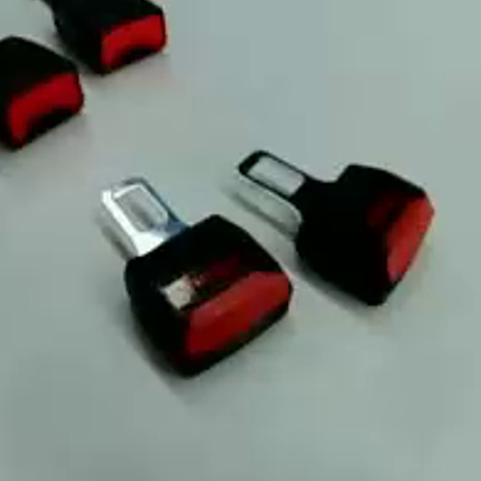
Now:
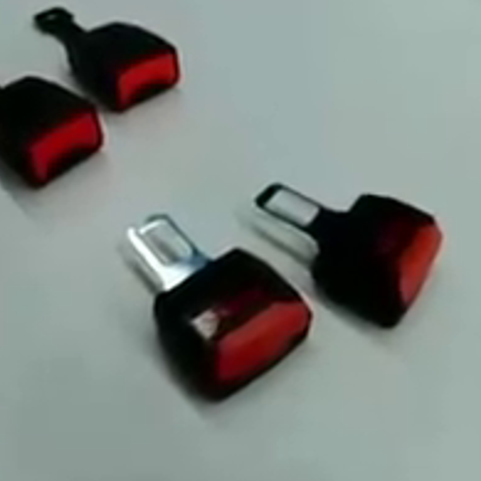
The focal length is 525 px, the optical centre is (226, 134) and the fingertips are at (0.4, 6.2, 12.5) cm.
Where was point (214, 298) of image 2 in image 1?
[188, 266]
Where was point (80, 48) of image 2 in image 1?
[66, 10]
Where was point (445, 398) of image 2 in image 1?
[432, 381]
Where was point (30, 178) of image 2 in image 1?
[8, 139]
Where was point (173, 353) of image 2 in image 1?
[145, 324]
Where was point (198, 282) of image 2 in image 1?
[173, 249]
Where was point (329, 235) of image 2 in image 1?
[314, 206]
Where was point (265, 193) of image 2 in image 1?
[248, 160]
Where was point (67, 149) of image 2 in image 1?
[47, 110]
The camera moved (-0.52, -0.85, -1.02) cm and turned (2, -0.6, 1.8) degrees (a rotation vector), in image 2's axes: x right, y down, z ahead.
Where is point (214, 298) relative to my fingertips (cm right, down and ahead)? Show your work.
Match in image 1: (188, 266)
Lens distortion: small
Corrected for the turn = (188, 266) rotated by (-2, 0.6, -1.8) degrees = (198, 287)
Disparity in x = 198 − 214 = -16 px
Pixels from centre = 198 − 226 = -28 px
Depth = (focal length × move right − pixels from centre × move ahead) / disparity = (525 × (-0.52) − (-28) × (-1.02)) / (-16) = (-273 − 28.56) / (-16) = -301.56 / (-16) = 18.8 cm
Right of the camera ≈ -0.4 cm
Down from the camera ≈ 6.1 cm
Offset = (right, down, depth) − fingertips = (-0.4, 6.1, 18.8) − (0.4, 6.2, 12.5) = (-0.8, -0.1, 6.3) cm
If I closed now, would that point be between the fingertips? no
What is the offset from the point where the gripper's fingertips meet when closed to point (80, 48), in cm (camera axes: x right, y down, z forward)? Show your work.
Match in image 1: (66, 10)
Lens distortion: too large to triangulate
Depth ≈ 33.6 cm
Right of the camera ≈ -9.7 cm
Down from the camera ≈ -5.8 cm
Offset = (right, down, depth) − fingertips = (-9.7, -5.8, 33.6) − (0.4, 6.2, 12.5) = (-10.1, -12.0, 21.1) cm
If I closed now, would that point be between the fingertips? no
